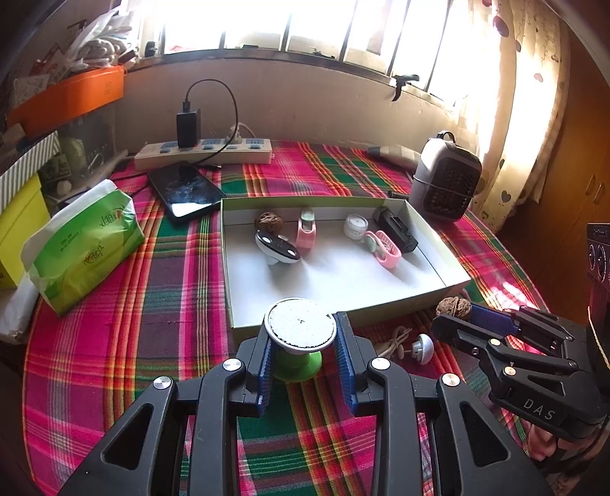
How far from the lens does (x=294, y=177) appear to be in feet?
1.19

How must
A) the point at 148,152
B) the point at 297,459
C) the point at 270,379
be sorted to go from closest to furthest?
the point at 270,379, the point at 297,459, the point at 148,152

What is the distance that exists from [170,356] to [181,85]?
52.4cm

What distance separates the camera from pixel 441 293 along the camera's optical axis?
0.649 feet

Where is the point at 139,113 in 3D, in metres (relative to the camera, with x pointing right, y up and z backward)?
(-0.370, 0.326, -0.352)

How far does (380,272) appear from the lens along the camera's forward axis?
0.24 m

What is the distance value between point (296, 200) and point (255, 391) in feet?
0.69

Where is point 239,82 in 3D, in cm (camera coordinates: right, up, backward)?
(-14.2, 38.7, -39.4)

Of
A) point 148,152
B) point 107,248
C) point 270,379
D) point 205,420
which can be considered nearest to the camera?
point 205,420

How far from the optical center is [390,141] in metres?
0.58

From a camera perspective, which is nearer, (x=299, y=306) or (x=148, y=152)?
(x=299, y=306)

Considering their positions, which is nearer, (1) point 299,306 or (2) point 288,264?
(1) point 299,306

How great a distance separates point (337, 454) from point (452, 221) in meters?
0.38

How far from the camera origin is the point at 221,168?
0.35 meters

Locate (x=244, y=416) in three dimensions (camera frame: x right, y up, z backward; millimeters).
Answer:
(-21, -54, -65)

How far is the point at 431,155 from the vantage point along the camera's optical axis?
0.28 metres

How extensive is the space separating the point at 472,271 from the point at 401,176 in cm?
29.0

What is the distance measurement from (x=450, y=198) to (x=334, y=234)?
0.703ft

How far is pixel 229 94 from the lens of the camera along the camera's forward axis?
407mm

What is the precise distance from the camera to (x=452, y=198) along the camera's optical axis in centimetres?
31.5

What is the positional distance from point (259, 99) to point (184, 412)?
561 mm

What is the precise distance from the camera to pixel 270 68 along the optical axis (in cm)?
38.7

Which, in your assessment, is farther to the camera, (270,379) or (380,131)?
(380,131)
